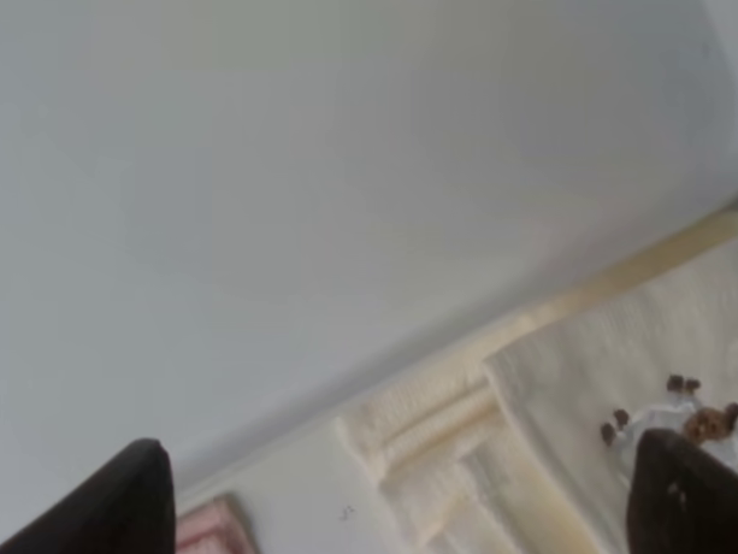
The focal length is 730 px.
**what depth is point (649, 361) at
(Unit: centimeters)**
25 centimeters.

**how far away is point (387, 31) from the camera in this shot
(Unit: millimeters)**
222 millimeters.

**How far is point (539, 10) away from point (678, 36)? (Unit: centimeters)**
5 centimeters.

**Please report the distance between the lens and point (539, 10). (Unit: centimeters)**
23 centimeters.

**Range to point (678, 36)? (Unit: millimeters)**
236 millimeters.

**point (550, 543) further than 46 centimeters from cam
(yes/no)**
No.

